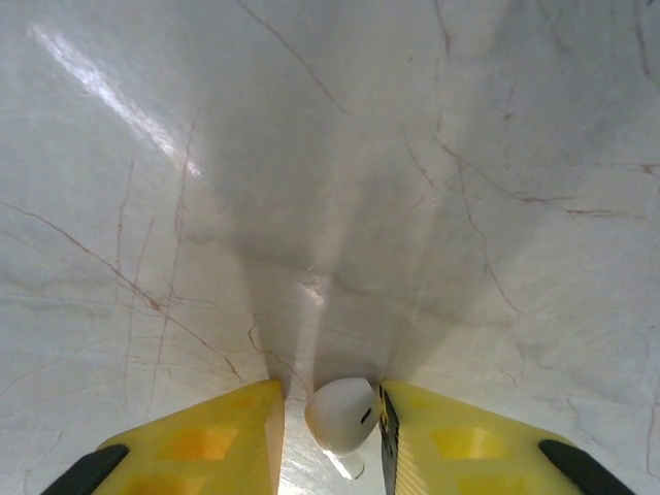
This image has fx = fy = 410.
distance camera the loose earbud at (342,416)
[inches] Roughly is fine. Tell me briefly.

Estimated at 3 inches.

Give me the range from the camera to the surface at (418,267). [inches] Roughly is fine. Tell me briefly.

The camera is 3 inches from the surface at (418,267).

Taking depth into account, what's the distance between the loose earbud at (342,416) and the surface at (404,194) in inches? Roughly is fine. Tell me briefly.

Roughly 2 inches in a straight line.

What's the range from the camera to the surface at (494,376) in inches? Roughly is fine. Tell me briefly.

It's 4 inches away.

